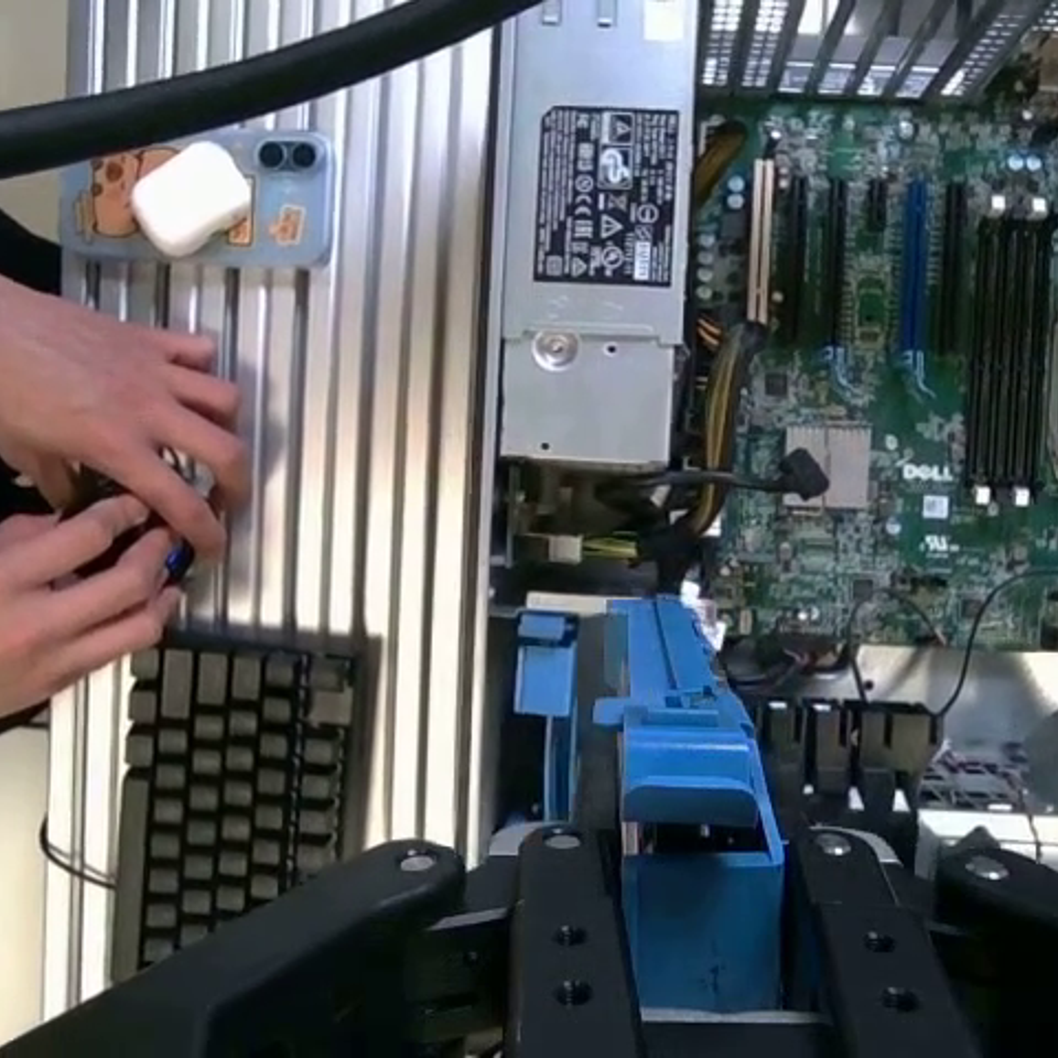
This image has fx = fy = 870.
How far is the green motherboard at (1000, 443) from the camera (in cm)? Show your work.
Physical size ≈ 28.8 cm
Edges: (999, 647), (1003, 105)
Size in pixels = sqrt((1003 - 999)^2 + (647 - 105)^2) = 542 px
Distance from the camera = focal length * physical size / size in pixels = 870 * 28.8 / 542 = 46.2 cm
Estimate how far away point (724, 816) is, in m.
0.114
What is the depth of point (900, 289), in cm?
45.5
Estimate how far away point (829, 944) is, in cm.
8.7
